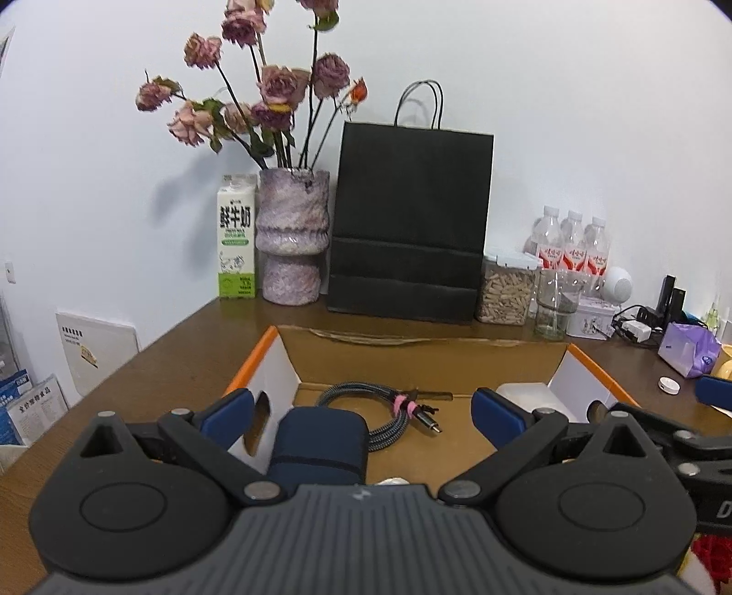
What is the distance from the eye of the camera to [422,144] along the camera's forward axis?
511mm

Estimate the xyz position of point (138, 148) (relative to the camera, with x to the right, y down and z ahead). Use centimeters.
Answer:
(-55.7, -38.9, 64.4)

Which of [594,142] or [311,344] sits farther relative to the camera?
[594,142]

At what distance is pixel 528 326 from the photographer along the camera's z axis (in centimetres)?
58.6

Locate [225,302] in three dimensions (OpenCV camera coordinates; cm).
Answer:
(-25.8, -0.7, 60.3)

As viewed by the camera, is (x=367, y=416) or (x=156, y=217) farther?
(x=156, y=217)

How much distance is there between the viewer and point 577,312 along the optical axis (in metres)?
0.546

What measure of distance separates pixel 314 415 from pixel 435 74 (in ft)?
2.102

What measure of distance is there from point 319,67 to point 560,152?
500mm

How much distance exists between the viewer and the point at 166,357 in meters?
0.393

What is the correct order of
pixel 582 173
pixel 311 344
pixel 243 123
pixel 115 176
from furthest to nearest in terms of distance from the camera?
pixel 115 176, pixel 582 173, pixel 243 123, pixel 311 344

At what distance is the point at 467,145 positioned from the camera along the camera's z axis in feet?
1.625

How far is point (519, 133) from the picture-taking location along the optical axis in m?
0.572

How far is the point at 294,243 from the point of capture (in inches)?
22.16

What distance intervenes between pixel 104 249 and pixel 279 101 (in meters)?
0.695

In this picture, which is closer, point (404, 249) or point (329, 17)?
point (329, 17)

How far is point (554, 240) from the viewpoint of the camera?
600mm

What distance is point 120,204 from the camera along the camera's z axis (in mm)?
692

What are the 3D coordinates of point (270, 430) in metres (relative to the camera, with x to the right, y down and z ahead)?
(-0.076, 0.101, 0.258)

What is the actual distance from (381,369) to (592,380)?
0.736ft

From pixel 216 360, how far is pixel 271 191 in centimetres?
29.7

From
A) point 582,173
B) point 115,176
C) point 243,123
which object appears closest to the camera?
point 243,123

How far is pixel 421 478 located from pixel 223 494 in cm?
23.1
